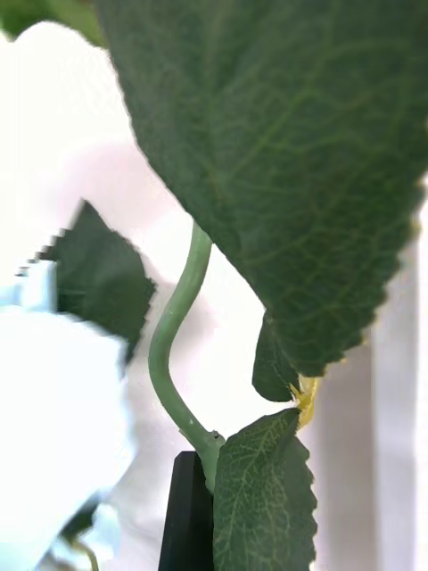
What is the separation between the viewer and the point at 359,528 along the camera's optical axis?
16.4 cm

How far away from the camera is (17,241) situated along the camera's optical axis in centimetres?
12.6

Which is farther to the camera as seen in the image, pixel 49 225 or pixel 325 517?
pixel 325 517

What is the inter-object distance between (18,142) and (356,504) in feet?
0.673

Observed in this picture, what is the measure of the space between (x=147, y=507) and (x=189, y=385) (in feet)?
0.207

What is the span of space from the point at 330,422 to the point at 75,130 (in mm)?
151

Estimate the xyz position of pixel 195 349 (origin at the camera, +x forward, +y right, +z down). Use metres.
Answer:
(0.139, -0.005, 0.025)

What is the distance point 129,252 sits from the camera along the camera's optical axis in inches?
5.10

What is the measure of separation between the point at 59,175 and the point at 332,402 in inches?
5.45

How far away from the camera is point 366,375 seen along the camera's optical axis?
143 mm

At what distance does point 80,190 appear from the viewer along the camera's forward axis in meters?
0.123

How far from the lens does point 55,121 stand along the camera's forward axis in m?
0.117

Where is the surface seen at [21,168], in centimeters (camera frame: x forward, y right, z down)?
(12.1, -6.5, -4.1)

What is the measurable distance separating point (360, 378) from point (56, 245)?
0.131 m

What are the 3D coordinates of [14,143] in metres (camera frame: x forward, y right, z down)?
(0.118, -0.066, -0.049)

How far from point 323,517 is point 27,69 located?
0.713ft

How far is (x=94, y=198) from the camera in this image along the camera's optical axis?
0.124 metres

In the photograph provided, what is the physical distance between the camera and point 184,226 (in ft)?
0.419

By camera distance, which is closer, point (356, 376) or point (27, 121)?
point (27, 121)

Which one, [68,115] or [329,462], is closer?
[68,115]

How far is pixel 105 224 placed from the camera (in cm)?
12.7
